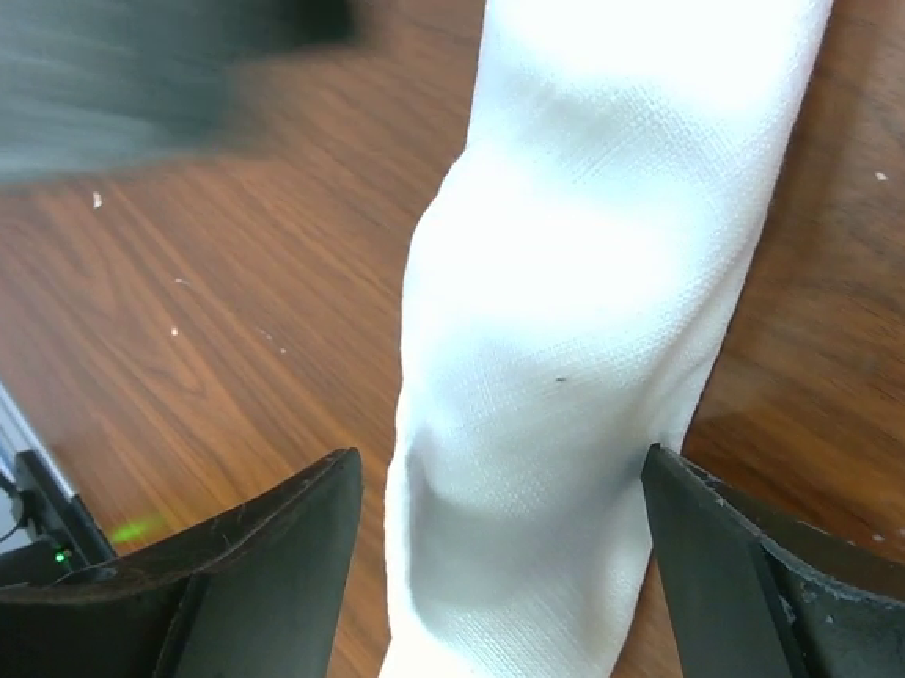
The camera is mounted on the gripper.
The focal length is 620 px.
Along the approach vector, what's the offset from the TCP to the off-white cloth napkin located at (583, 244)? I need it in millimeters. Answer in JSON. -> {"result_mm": 12}
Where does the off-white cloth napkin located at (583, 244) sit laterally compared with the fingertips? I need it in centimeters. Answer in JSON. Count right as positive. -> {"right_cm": 1.5}
